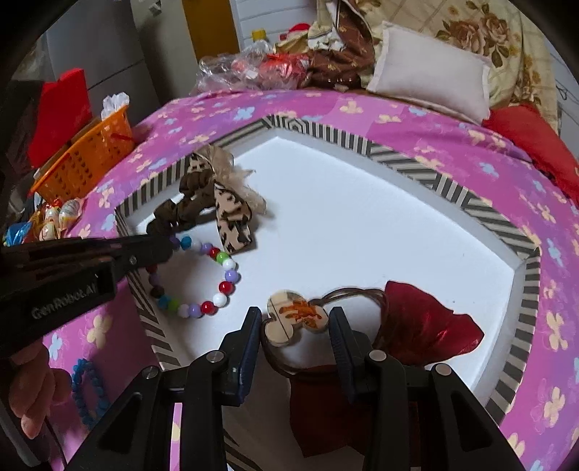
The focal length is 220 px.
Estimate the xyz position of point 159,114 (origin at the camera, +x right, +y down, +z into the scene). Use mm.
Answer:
(-394, -428, 481)

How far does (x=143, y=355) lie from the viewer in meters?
0.126

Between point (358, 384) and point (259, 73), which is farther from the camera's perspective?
point (259, 73)

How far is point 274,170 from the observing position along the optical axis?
0.225 metres

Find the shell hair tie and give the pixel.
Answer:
(294,318)

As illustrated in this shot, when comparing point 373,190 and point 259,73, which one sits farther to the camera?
point 259,73

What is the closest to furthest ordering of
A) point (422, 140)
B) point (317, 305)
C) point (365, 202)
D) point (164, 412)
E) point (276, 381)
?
1. point (164, 412)
2. point (276, 381)
3. point (317, 305)
4. point (365, 202)
5. point (422, 140)

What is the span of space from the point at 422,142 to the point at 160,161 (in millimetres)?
411

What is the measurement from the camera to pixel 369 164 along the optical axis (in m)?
0.195

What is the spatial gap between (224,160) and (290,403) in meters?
0.203

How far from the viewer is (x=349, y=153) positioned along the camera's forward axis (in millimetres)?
205

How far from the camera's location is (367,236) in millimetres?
161

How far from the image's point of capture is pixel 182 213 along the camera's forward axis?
0.176 m

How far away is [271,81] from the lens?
1.815 feet

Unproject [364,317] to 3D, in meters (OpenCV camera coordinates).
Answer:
(0.044, 0.036, 0.126)

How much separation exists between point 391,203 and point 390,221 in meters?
0.022

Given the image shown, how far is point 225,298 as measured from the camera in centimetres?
14.2

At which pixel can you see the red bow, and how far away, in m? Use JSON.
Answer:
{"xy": [423, 326], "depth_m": 0.102}

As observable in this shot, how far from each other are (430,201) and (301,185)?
12.2 cm

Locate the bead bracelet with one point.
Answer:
(203, 279)
